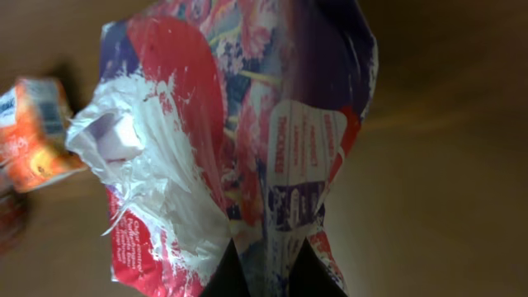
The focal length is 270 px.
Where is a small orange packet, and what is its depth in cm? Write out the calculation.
Position in the image: (37, 160)
Opposite edges: (20, 78), (47, 183)
Size in the image = √((47 − 20)² + (183 − 78)²) = 108 px
Actual size ≈ 7.9 cm
Depth = focal length × actual size / size in the image = 270 × 7.9 / 108 = 19.8 cm
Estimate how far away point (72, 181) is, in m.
0.230
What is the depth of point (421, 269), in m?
0.208
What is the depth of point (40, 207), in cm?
23.3
